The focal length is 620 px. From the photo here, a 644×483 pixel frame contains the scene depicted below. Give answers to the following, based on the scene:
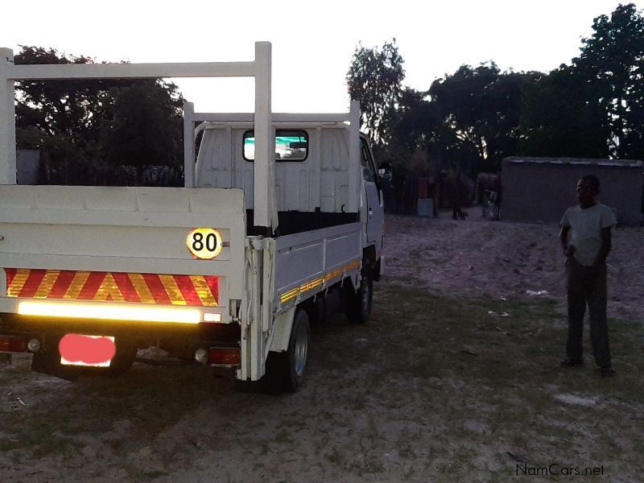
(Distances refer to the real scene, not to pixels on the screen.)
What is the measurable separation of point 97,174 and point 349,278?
1588 centimetres

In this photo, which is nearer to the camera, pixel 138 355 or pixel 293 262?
pixel 293 262

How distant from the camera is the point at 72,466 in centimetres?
380

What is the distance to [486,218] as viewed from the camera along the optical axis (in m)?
26.8

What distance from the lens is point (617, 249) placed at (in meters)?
16.4

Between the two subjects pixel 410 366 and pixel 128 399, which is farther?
pixel 410 366

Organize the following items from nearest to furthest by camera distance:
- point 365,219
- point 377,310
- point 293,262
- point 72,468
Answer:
point 72,468, point 293,262, point 365,219, point 377,310

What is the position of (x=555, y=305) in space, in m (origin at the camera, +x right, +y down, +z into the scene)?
(3.57, 0.98, 9.48)

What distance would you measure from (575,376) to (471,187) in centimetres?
3644

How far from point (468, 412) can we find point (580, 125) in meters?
31.6

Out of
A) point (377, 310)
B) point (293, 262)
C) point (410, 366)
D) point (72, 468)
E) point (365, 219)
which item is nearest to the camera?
point (72, 468)

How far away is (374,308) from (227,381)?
3974mm

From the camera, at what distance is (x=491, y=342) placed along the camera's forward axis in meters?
7.16

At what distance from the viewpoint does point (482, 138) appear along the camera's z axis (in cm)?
5256

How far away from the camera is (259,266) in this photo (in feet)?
13.3

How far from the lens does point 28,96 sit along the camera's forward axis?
3566cm

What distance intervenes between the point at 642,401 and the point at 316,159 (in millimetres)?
4217

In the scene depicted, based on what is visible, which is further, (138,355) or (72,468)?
(138,355)

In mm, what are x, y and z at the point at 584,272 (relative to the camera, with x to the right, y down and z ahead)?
(2437, 287, 5758)

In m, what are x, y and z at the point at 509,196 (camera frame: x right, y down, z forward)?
(7.68, -1.82, 25.36)

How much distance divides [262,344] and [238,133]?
4.04 meters

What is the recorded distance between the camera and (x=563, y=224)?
6.04m

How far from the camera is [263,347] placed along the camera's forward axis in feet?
13.9
